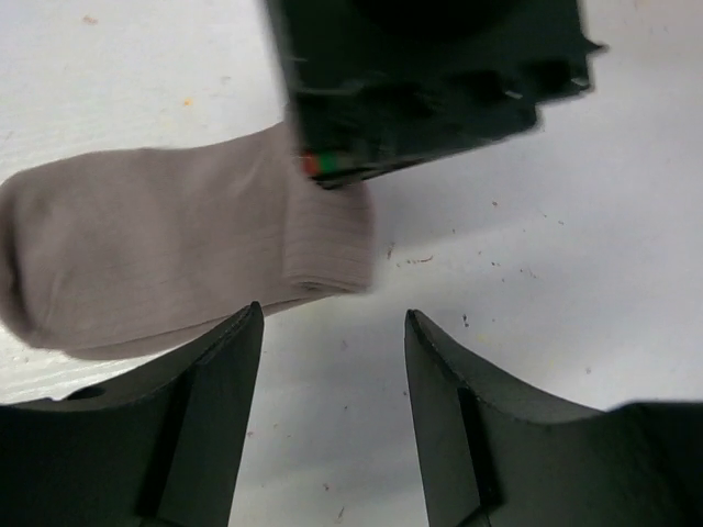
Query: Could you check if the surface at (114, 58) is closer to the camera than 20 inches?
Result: Yes
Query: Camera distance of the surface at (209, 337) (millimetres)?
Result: 110 millimetres
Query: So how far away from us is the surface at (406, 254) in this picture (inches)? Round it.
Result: 8 inches
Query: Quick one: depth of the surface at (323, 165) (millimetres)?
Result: 95 millimetres
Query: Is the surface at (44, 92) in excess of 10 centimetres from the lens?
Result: Yes
